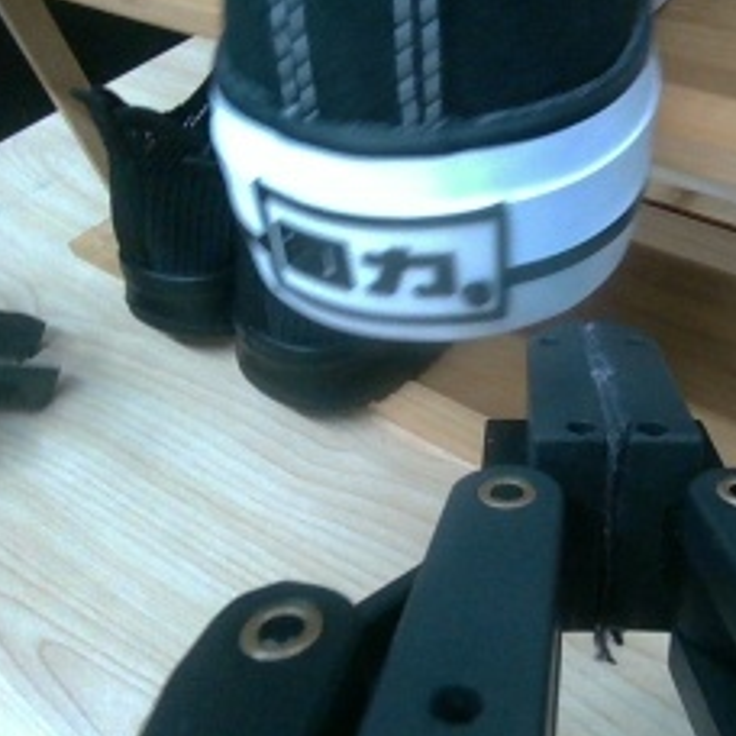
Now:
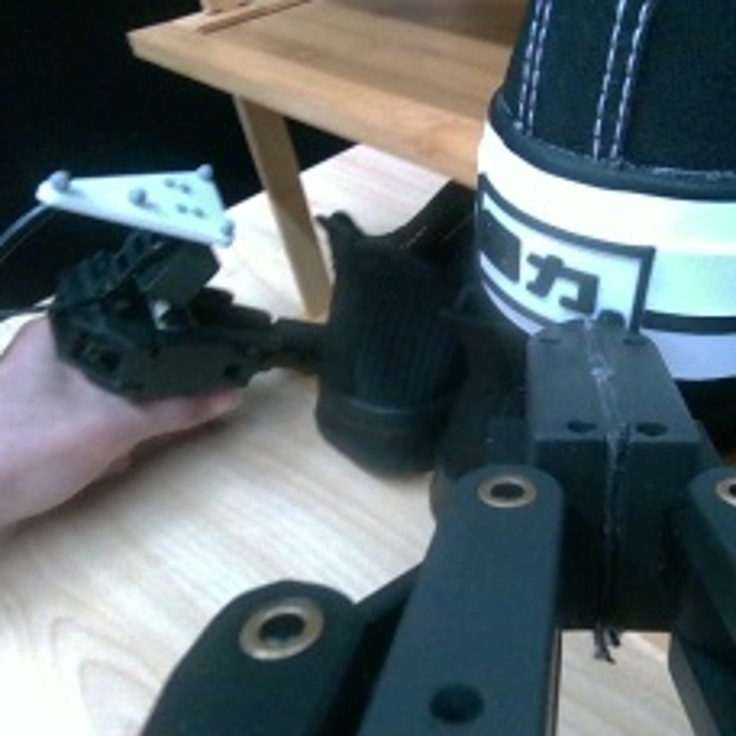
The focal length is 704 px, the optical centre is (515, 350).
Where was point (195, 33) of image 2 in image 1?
out of view
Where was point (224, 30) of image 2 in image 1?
out of view
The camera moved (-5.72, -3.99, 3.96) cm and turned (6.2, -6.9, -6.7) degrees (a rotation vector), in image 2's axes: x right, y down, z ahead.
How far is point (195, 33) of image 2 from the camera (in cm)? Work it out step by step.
Match in image 1: out of view, so can't triangulate
Depth by eye ≈ 30.7 cm
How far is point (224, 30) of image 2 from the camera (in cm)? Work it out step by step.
Match in image 1: out of view, so can't triangulate
Depth by eye ≈ 31.6 cm
